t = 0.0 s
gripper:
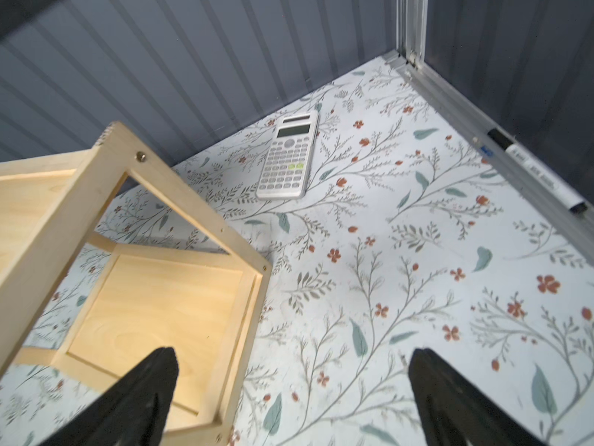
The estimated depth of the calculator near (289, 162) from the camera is 39.9 centimeters.
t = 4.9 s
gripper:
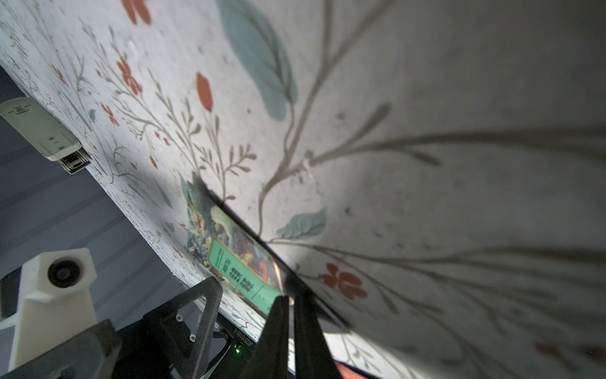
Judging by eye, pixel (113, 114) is 11.7 centimeters from the camera.
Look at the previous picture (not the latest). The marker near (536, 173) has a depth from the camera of 29.9 centimeters.
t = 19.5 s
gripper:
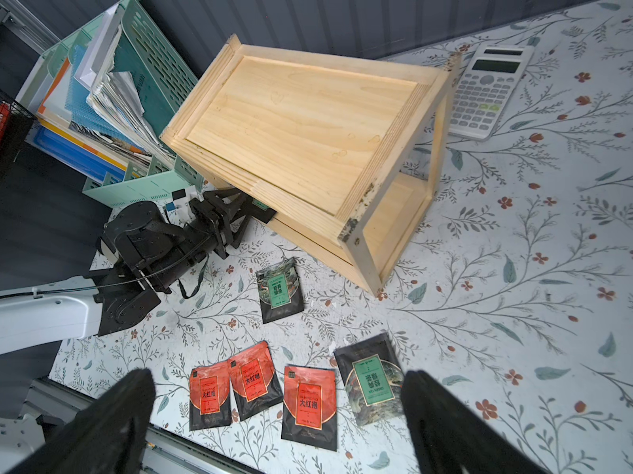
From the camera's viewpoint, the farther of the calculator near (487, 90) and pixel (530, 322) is the calculator near (487, 90).
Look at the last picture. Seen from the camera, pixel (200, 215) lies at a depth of 41.2 centimeters.
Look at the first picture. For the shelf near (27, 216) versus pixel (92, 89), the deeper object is pixel (92, 89).
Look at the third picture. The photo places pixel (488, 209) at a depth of 41.7 centimeters.
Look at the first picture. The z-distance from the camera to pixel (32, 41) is 36.1 centimeters.
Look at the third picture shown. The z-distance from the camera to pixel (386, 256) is 41.0 centimeters.
